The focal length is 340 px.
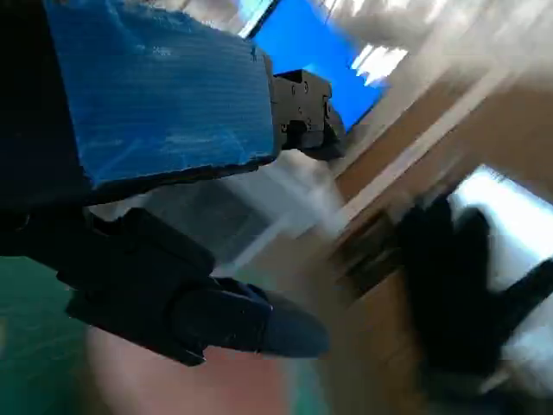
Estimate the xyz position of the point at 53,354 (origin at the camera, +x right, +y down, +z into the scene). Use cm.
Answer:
(-19.7, 12.9, 29.7)

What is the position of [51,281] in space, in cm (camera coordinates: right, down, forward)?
(-23.3, 7.4, 34.8)

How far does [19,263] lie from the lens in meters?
0.336

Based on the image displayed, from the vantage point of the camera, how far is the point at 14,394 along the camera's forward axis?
0.838ft

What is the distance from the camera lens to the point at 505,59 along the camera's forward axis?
8.969 feet

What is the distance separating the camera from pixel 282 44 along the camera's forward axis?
5.540 feet

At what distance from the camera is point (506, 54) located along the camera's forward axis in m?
2.726

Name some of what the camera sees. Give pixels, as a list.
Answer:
- blue tape (159, 95)

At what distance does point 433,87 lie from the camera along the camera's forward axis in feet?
9.629

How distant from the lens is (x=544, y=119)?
7.830ft

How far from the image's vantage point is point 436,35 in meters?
2.860
